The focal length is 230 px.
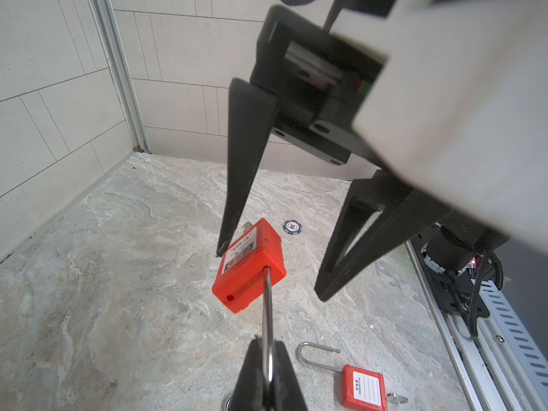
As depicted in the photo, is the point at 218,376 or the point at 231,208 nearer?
the point at 231,208

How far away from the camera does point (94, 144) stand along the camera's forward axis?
0.558m

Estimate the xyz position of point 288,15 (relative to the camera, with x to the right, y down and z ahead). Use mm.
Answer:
(5, -64, 87)

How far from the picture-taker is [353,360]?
31.0 centimetres

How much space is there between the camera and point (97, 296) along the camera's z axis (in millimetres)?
337

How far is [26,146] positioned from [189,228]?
13.01 inches

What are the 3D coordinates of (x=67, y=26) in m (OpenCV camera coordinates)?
(-0.423, -0.344, 0.466)

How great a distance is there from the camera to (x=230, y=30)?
0.546 metres

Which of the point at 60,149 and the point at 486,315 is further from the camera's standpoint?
the point at 60,149

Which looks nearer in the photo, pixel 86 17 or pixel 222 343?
pixel 222 343

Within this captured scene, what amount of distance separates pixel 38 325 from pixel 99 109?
0.480 meters

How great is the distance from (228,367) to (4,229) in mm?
467

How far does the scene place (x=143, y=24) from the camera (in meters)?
0.549

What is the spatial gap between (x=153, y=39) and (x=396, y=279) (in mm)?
734

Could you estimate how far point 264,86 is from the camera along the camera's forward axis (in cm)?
9.9

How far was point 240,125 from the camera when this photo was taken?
9.4 centimetres

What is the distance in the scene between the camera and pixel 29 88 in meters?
0.408

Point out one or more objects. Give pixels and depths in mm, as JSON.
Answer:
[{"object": "padlock", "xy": [247, 266], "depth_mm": 116}]
